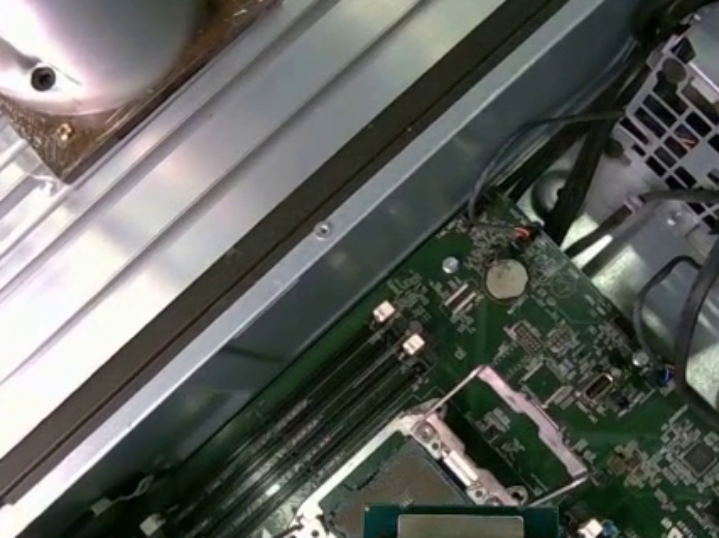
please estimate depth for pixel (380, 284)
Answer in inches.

That's 12.9in.

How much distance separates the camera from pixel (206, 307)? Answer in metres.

The camera is 0.182m from pixel (206, 307).

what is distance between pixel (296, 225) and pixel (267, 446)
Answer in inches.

Around 6.6in, point to point.

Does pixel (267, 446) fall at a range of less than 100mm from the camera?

no

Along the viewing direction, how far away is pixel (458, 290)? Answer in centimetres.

Pixel (458, 290) sits about 32.5cm away.

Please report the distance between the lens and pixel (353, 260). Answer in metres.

Pixel (353, 260) sits about 0.269m away.

